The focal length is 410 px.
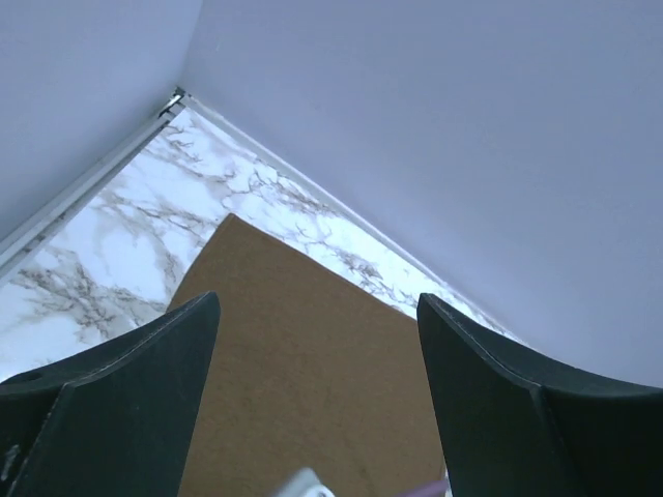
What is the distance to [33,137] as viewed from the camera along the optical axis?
39.8cm

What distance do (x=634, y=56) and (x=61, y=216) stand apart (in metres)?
0.699

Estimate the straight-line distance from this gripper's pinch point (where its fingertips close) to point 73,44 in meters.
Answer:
0.379

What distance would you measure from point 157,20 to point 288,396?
1.627ft

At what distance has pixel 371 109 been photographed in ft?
1.996

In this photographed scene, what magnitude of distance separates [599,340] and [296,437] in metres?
0.662

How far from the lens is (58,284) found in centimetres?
45.3

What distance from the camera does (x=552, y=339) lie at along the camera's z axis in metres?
0.861

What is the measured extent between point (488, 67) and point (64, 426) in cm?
57.3

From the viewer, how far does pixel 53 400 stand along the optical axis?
6.4cm

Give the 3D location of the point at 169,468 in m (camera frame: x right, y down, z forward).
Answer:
(-0.044, 0.057, 0.107)

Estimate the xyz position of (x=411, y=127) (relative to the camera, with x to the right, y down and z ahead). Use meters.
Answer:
(0.117, -0.189, 0.609)

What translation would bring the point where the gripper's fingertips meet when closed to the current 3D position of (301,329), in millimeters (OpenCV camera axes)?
(-41, 93, 446)

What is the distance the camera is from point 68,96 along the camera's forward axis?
41.0cm

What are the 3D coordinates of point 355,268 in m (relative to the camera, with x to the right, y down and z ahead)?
(0.037, 0.026, 0.706)

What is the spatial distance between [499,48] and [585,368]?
2.445ft

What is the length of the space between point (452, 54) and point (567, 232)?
34.8cm

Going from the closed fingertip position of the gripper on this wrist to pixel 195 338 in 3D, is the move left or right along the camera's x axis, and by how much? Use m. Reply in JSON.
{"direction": "left", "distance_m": 0.037}

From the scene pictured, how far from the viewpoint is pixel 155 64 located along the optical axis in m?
0.549

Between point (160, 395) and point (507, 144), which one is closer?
point (160, 395)

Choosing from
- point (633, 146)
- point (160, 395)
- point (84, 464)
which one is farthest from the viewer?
point (633, 146)

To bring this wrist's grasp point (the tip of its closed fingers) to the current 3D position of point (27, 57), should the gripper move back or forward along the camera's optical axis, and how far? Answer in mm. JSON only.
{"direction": "forward", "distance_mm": 175}

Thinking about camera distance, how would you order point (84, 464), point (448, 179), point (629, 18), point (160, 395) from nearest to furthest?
point (84, 464) < point (160, 395) < point (629, 18) < point (448, 179)

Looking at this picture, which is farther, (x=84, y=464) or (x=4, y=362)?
(x=4, y=362)

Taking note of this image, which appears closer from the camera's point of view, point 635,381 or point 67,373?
point 67,373

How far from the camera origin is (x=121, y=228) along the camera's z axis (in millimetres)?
519

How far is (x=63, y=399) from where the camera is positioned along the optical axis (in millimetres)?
66
